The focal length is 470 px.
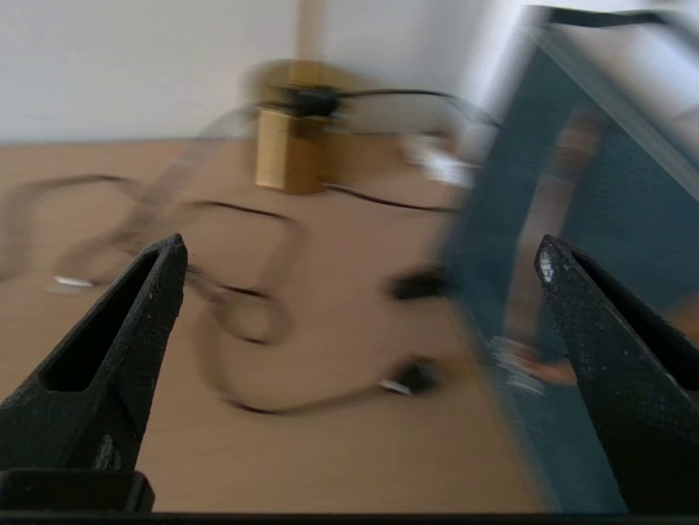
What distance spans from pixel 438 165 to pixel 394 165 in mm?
56

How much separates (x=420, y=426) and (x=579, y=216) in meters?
0.203

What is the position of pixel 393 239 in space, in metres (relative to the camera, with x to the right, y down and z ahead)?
(0.047, -0.025, 0.515)

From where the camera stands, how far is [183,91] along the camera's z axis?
1.736 feet

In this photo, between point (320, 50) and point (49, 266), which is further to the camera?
point (320, 50)

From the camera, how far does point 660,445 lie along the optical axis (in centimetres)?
7.8

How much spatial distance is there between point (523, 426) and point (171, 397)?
0.284 metres

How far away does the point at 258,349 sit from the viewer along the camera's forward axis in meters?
0.407

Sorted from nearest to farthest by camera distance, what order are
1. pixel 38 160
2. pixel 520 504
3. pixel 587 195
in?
pixel 587 195 < pixel 520 504 < pixel 38 160

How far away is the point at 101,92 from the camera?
0.505m

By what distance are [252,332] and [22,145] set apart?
1.196 ft

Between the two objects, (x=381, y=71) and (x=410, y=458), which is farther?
(x=381, y=71)

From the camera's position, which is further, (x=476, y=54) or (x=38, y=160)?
(x=476, y=54)

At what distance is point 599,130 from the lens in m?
0.296

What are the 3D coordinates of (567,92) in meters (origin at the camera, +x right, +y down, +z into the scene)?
(0.143, -0.112, 0.315)

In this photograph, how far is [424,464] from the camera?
0.369 metres

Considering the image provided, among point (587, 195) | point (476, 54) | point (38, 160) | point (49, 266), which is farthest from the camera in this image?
point (476, 54)

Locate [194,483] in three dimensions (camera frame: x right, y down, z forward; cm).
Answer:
(-11.2, 15.9, 33.1)

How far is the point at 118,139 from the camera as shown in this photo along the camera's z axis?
55.0 centimetres

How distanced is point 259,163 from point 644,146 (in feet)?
1.234

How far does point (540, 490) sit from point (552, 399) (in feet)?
0.255

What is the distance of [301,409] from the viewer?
0.380 m

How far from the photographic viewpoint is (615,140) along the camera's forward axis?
0.945 ft
